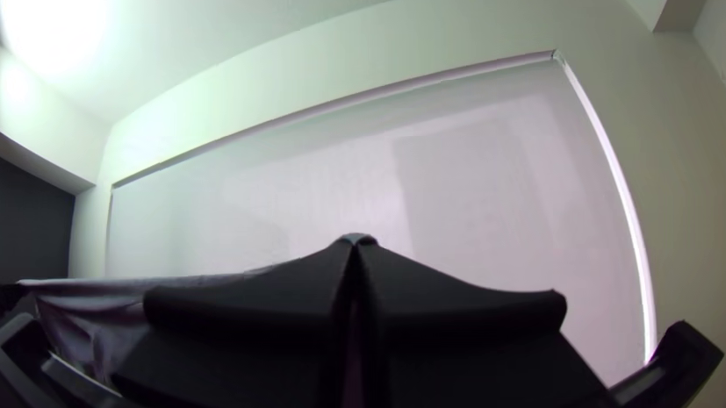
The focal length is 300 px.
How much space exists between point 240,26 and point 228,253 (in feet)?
2.565

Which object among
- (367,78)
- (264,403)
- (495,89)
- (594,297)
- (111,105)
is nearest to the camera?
(264,403)

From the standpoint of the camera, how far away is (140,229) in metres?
0.931

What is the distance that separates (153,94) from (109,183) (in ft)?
1.583

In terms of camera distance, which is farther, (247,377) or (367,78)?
(367,78)

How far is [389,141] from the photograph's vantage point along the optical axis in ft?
2.565

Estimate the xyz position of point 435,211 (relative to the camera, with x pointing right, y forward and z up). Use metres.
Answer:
(0.175, 0.715, -0.021)

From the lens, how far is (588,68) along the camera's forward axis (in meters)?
0.667

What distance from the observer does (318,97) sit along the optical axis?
856 mm

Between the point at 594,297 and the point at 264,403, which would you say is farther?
the point at 594,297

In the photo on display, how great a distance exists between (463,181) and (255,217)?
569mm

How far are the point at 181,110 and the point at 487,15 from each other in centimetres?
119.9

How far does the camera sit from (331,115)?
2.768 ft

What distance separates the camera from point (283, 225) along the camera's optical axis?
79.8 cm

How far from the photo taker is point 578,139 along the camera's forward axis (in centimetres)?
66.0

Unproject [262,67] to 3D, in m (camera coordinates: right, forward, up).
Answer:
(-0.359, 0.953, 0.482)

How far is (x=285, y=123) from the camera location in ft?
2.856

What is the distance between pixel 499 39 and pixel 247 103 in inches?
33.44

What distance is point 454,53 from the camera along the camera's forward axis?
0.779 metres

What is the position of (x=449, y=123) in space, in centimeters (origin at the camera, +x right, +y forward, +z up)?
(23.1, 75.5, 21.0)

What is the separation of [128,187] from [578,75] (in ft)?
5.643

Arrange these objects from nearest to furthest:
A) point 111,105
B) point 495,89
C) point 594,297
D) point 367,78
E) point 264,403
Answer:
point 264,403
point 594,297
point 495,89
point 367,78
point 111,105

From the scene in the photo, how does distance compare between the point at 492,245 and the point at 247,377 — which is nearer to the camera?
the point at 247,377
